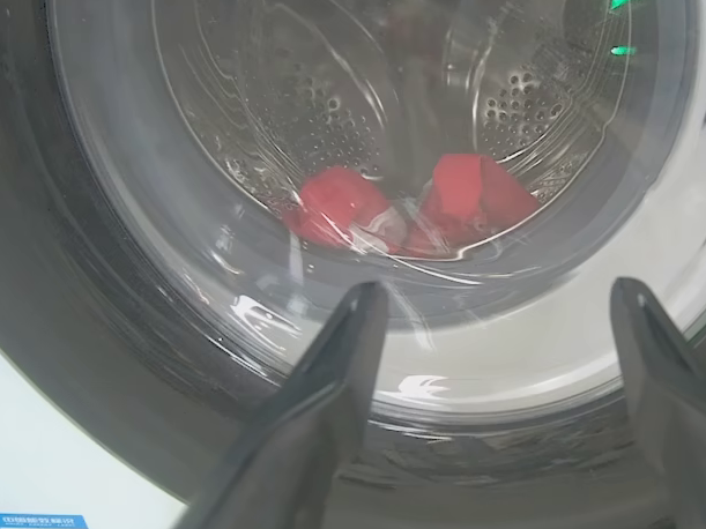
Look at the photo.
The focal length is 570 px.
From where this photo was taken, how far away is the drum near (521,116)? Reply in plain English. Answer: Looks like 35.3 cm.
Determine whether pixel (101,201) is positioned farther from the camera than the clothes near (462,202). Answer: no
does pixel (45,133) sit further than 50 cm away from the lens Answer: no
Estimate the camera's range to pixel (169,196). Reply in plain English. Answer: About 35.8 cm.
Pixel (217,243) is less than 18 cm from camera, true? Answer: no
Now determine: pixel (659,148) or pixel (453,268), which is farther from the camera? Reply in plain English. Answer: Pixel (453,268).
